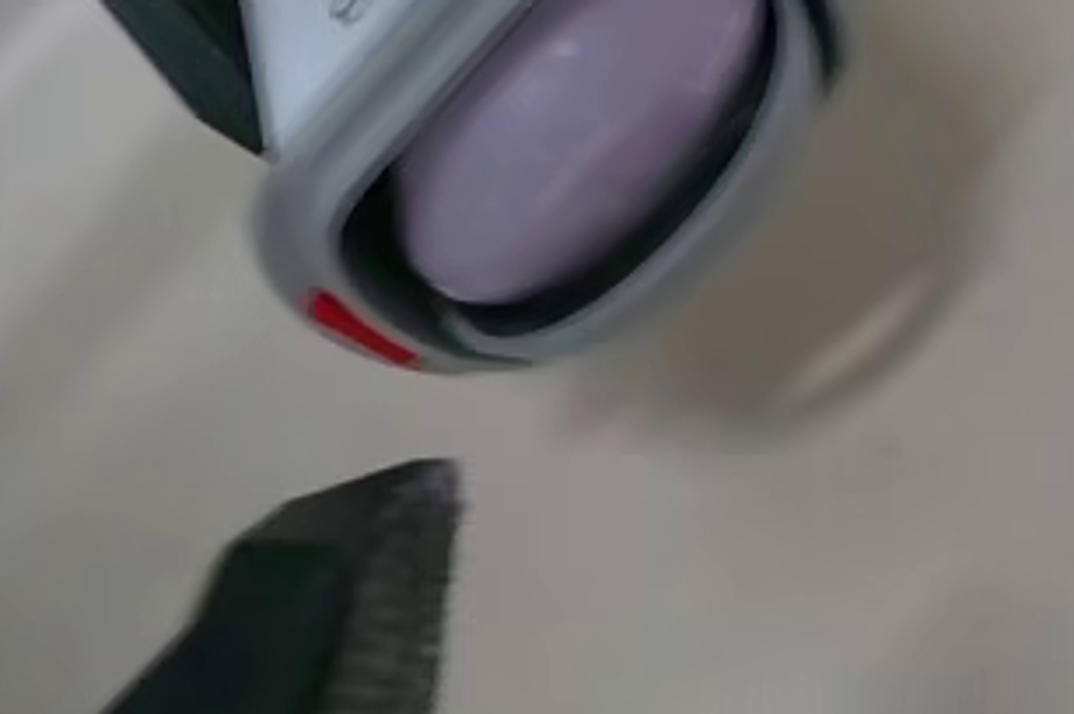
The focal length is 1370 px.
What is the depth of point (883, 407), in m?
0.147
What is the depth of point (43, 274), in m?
0.258
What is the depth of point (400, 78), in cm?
13.3
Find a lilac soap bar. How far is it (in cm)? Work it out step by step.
Pixel: (582, 124)
Endpoints: (506, 35), (678, 194)
Apparent span = sqrt((678 - 506)**2 + (194 - 35)**2) = 234 px
Actual span ~ 2.3 cm
Depth = focal length * actual span / apparent span = 1370 * 2.3 / 234 = 13.5 cm
